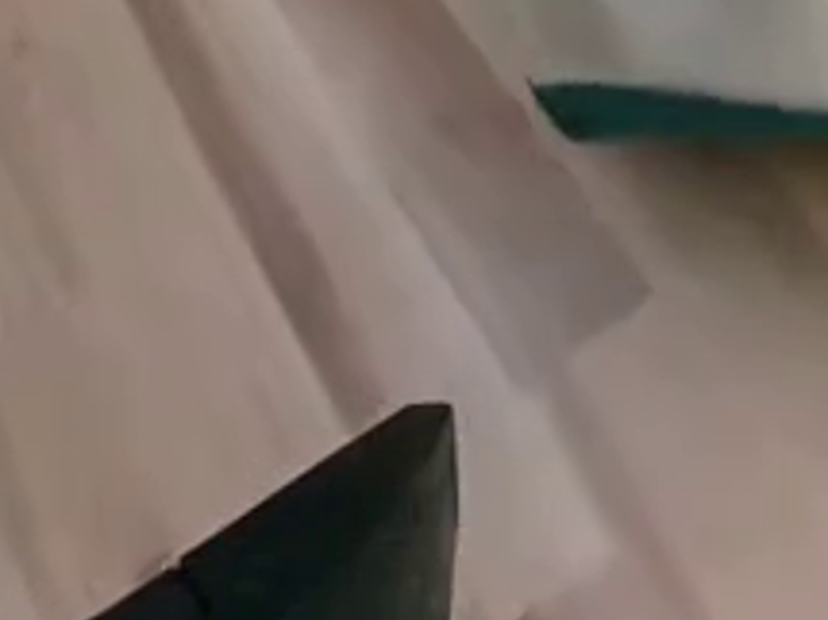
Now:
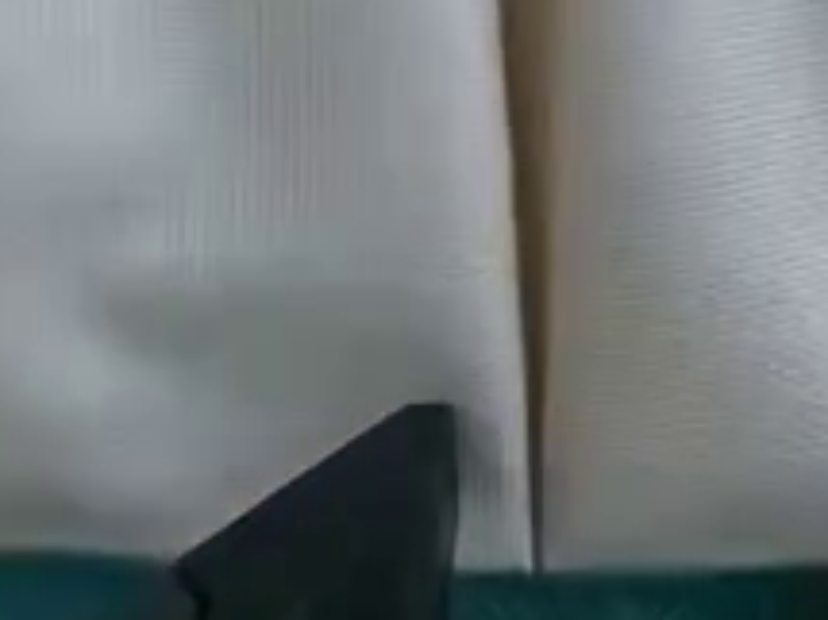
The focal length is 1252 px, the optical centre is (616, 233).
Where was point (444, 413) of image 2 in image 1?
on the gripper
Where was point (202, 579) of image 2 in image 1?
on the gripper
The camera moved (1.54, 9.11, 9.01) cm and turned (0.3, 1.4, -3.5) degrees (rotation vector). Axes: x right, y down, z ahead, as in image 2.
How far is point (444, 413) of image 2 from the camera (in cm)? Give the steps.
Same point in image 1: it moves with the camera, so can't triangulate
Estimated depth ≈ 10.3 cm
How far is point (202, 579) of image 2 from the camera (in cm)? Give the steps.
Same point in image 1: it moves with the camera, so can't triangulate
Estimated depth ≈ 7.2 cm
